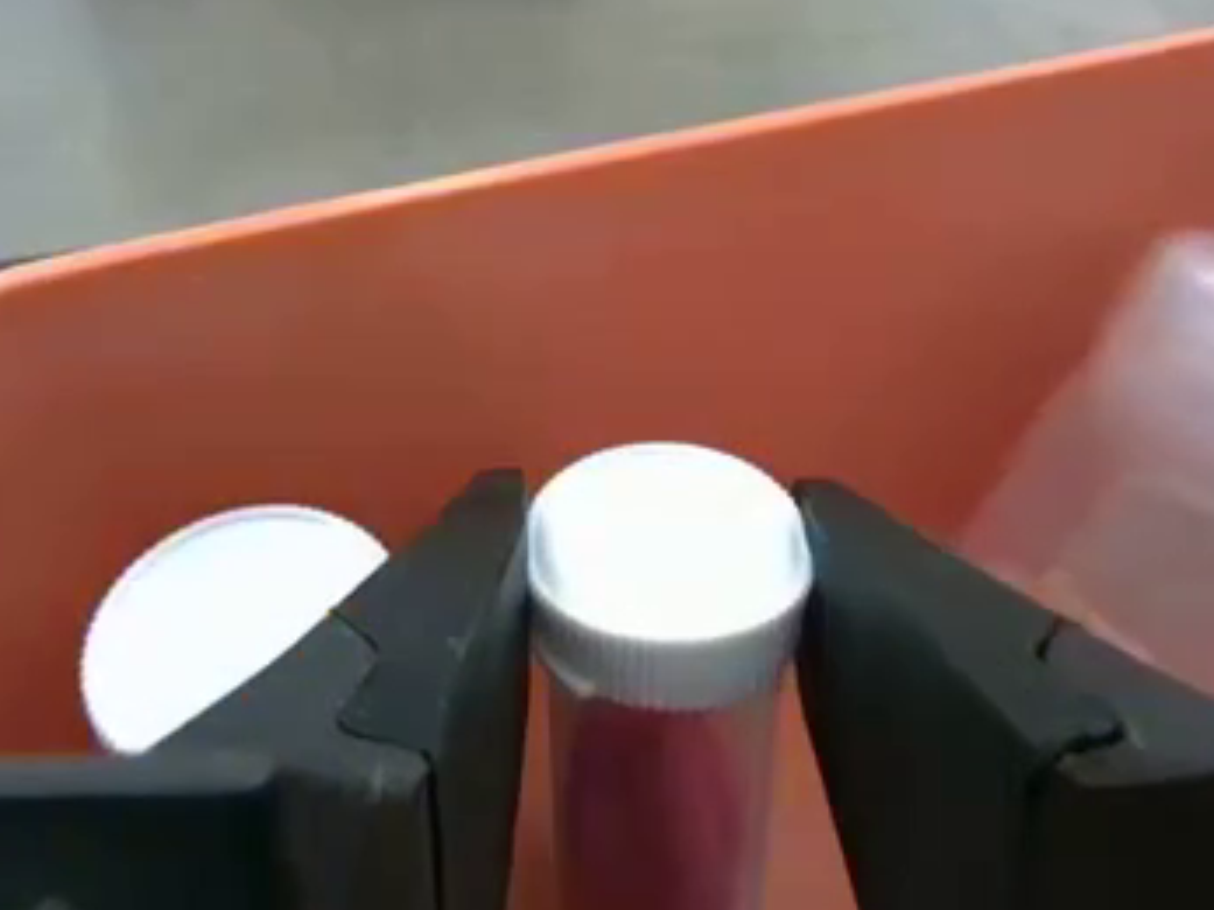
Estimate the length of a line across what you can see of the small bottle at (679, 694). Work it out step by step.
Real size ≈ 1.9 cm
Opposite edges: (551, 694), (774, 694)
Size in the image = 774 - 551 = 223 px
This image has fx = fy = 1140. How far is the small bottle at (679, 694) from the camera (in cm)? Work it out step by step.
Distance = focal length × real size / size in the image = 1140 × 1.9 / 223 = 9.7 cm
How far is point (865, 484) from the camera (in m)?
0.147
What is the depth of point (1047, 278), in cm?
13.8
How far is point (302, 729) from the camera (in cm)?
6.1
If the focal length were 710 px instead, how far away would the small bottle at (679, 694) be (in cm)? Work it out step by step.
Distance = focal length × real size / size in the image = 710 × 1.9 / 223 = 6.0 cm
